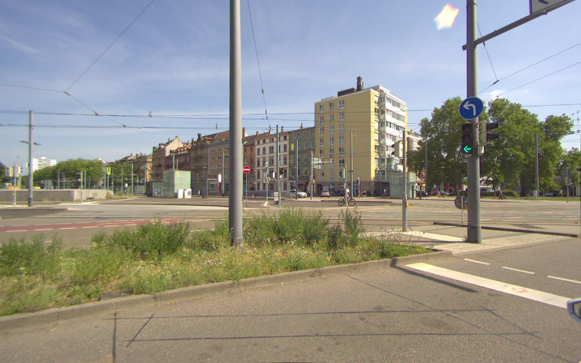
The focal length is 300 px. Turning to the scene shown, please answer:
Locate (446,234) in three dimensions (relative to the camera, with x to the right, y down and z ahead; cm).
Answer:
(476, 151, 924)

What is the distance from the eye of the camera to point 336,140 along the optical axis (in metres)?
71.2

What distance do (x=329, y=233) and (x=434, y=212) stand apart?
12.1m

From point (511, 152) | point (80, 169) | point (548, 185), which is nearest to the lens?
point (80, 169)

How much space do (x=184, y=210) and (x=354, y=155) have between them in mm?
53598

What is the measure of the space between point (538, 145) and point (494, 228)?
61.6 m

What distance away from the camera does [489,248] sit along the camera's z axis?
7097mm

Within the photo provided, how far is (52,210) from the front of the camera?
61.4ft

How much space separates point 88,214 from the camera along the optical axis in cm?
1591

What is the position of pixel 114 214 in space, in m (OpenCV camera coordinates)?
(-9.70, 1.59, 16.24)

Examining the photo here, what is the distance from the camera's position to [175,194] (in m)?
46.3

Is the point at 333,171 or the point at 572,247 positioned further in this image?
the point at 333,171

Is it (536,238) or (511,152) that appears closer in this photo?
(536,238)

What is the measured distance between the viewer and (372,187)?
66468 millimetres

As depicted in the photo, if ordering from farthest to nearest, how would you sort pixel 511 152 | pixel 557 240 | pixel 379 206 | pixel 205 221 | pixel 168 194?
pixel 511 152
pixel 168 194
pixel 379 206
pixel 205 221
pixel 557 240

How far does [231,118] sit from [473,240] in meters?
6.99

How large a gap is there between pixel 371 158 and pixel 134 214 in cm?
5689

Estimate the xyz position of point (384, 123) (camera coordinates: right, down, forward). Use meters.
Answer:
(20.87, -13.30, 68.05)

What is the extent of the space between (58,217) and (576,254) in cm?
1895

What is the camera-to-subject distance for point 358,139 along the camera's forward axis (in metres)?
67.2

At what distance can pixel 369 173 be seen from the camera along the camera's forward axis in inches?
2574

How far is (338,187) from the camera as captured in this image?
70.8m

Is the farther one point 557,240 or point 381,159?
point 381,159
